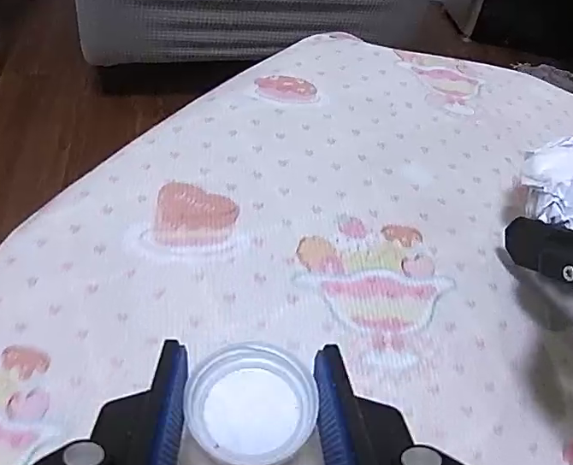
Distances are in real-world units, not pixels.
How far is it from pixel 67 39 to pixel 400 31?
773 millimetres

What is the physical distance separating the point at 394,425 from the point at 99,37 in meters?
0.942

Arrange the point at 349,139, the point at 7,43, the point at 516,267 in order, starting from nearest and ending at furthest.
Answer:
the point at 516,267 → the point at 349,139 → the point at 7,43

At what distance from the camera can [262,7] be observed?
86.1 cm

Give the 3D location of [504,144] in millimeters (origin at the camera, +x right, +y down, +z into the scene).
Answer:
(109, -43, 243)

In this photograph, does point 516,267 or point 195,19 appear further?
point 195,19

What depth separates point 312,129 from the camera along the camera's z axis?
226 millimetres

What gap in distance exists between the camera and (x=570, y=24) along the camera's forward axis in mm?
1324

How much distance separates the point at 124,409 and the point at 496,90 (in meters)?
0.262

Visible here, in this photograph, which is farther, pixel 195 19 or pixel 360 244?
pixel 195 19

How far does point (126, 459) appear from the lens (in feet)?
0.252

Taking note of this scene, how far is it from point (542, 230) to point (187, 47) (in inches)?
33.74

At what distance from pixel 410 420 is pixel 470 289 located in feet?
0.191

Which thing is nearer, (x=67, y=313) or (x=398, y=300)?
(x=67, y=313)

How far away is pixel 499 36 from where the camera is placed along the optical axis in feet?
4.495

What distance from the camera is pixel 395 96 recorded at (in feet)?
0.827

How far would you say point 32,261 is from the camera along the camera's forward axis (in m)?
0.163

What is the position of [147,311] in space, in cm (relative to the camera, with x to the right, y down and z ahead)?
(-4.3, 2.5, 16.0)

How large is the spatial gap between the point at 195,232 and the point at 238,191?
0.99 inches

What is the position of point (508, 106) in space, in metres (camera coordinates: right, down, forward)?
(0.123, -0.069, 0.266)

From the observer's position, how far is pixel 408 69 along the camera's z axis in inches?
10.58

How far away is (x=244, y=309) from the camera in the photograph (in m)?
0.166

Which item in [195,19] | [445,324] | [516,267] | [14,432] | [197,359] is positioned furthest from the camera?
[195,19]
